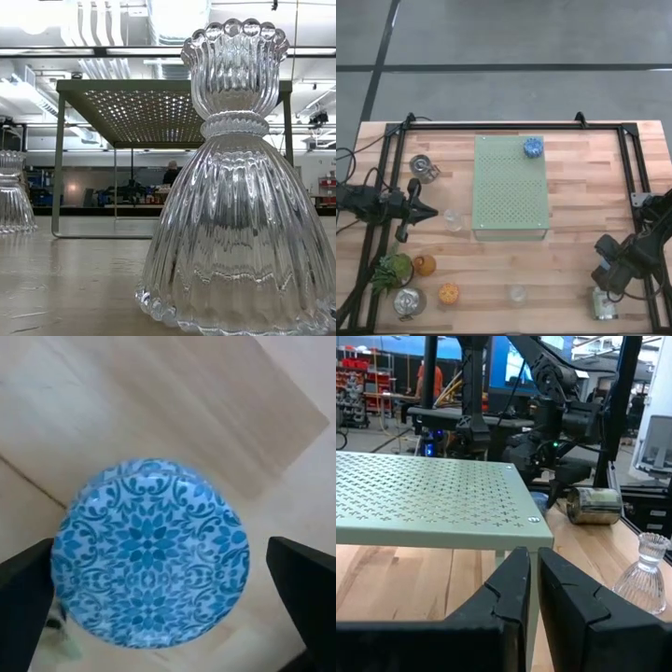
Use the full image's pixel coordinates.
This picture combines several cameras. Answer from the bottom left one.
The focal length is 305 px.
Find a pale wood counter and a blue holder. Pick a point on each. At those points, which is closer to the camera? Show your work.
Pale wood counter: at (124, 400), depth ≈ 11.0 cm
Blue holder: at (150, 553), depth ≈ 8.7 cm
Compare the depths: 8.7 < 11.0
Answer: blue holder
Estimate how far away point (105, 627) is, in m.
0.094
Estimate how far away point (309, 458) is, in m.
0.119
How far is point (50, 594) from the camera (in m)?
0.095
